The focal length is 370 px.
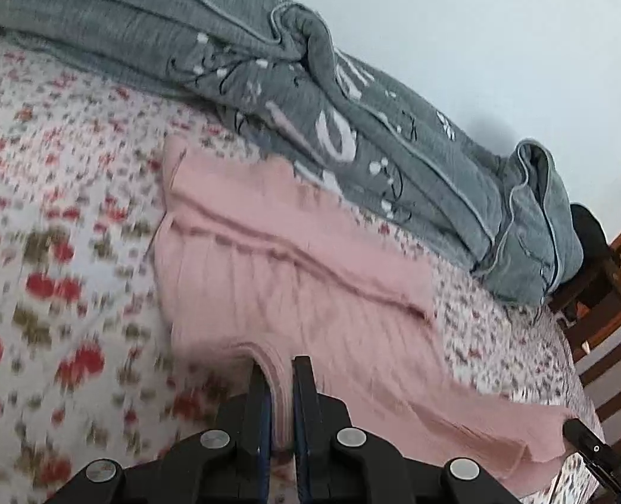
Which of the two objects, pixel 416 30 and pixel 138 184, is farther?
pixel 416 30

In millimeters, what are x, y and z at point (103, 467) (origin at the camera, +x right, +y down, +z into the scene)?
(-43, 45, 58)

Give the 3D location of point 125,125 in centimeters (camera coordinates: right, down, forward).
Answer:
(-23.4, -16.7, 40.9)

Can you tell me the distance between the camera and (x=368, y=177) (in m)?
0.632

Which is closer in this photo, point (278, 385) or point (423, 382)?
point (278, 385)

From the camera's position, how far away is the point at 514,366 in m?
0.596

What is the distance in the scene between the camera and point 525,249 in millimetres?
746

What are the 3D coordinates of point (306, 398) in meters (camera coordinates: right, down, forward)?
(-0.001, 0.041, 0.097)

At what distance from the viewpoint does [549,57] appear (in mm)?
814

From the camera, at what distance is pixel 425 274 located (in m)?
0.543

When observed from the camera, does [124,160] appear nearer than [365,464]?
No

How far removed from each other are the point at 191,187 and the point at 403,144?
0.433m

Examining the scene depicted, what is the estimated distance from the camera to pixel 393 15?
2.470 ft

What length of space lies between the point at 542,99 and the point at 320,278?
1.017 metres

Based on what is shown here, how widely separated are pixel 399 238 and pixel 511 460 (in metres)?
0.504

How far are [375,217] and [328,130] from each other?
183 mm

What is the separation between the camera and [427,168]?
2.137 feet

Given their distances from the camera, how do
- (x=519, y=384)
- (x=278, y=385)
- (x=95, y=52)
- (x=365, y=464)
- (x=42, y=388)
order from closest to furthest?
1. (x=365, y=464)
2. (x=278, y=385)
3. (x=42, y=388)
4. (x=95, y=52)
5. (x=519, y=384)

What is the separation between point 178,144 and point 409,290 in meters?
0.338

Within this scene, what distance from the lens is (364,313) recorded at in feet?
1.314

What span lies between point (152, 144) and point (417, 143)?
0.480 m

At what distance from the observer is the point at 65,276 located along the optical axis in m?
0.216

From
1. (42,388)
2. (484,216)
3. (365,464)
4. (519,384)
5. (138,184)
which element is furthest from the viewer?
(484,216)
